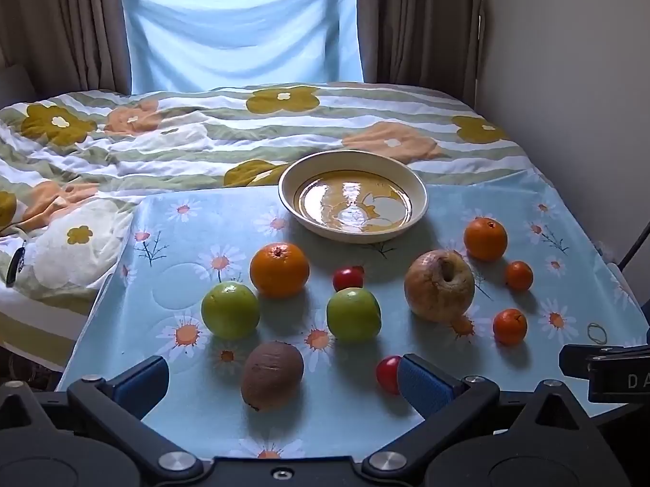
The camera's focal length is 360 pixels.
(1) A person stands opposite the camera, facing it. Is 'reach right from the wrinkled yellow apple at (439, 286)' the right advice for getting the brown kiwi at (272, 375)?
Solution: Yes
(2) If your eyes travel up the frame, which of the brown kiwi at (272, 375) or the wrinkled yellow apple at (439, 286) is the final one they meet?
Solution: The wrinkled yellow apple
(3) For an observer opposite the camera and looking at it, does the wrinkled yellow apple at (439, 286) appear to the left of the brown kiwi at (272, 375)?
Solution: Yes
